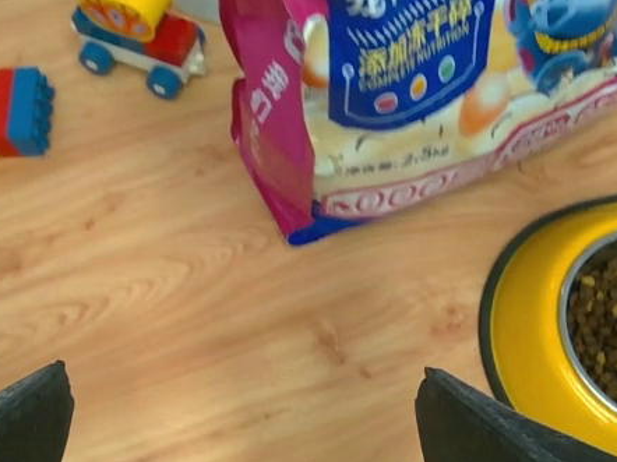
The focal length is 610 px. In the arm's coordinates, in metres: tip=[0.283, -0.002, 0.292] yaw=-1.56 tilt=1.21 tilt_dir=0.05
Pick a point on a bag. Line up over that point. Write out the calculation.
Bag: at (427, 69)
Going straight down, the gripper lands at: (283, 457)
Error right in the picture ≈ 0.081 m
Error up in the picture ≈ 0.177 m
Picture right, in the arm's axes = (cos(yaw), sin(yaw)) = (cos(-1.56), sin(-1.56)) = (0.011, -1.000)
Picture up, in the arm's axes = (-sin(yaw), cos(yaw)) = (1.000, 0.011)
Move = error right × picture right + error up × picture up = 0.081 × (0.011, -1.000) + 0.177 × (1.000, 0.011) = (0.178, -0.079) m
Target = tip + move = (0.283, -0.002) + (0.178, -0.079) = (0.461, -0.081) m
Distance to move = √(0.178² + (-0.079)²) = 0.195 m
Lined up already (within 0.02 m)? 0.195 ≥ 0.02, so no
